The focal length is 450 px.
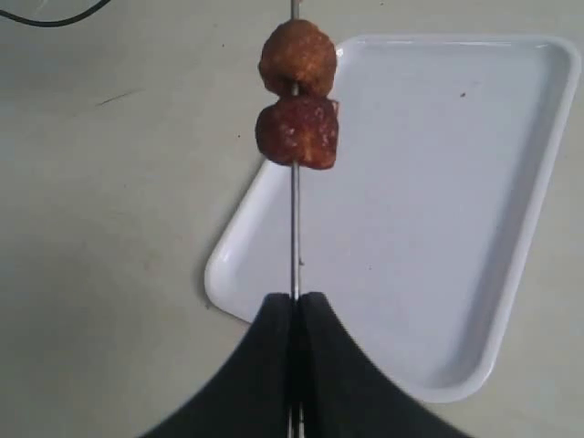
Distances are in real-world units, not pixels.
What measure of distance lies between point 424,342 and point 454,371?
2.1 centimetres

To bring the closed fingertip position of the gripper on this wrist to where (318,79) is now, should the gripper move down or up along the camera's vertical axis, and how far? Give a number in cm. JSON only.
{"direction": "up", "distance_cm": 6.4}

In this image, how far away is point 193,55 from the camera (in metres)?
0.491

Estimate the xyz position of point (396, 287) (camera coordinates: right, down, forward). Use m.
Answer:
(0.064, 0.052, 0.270)

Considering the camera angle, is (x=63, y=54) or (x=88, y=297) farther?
(x=63, y=54)

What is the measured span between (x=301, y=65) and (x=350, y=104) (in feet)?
0.854

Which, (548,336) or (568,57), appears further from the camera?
(568,57)

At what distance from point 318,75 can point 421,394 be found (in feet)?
0.611

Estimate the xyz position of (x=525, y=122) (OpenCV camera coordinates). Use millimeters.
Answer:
(153, -51, 296)

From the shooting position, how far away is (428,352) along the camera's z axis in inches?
9.67

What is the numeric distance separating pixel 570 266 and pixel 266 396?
229 mm

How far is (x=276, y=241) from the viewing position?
321 millimetres

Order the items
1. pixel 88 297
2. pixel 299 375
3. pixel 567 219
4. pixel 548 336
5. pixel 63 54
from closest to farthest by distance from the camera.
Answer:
pixel 299 375, pixel 548 336, pixel 567 219, pixel 88 297, pixel 63 54

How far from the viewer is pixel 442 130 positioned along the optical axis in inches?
12.49

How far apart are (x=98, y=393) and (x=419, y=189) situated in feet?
0.855

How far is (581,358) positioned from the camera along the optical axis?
0.719 ft

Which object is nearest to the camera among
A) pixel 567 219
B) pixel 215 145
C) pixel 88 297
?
pixel 567 219

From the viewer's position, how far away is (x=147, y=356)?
31.5cm

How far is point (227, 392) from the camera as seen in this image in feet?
0.239

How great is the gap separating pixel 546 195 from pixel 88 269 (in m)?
0.345

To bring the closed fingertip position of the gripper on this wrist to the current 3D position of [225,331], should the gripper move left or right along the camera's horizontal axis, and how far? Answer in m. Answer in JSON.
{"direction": "left", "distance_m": 0.045}

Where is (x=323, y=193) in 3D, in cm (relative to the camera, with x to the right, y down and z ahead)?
(2.4, -0.5, 32.7)

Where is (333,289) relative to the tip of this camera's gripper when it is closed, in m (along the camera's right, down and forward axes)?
(0.026, 0.023, 0.165)

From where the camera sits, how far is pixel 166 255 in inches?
14.05

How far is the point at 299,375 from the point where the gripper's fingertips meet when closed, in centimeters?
1.5

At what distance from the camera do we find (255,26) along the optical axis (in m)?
0.474
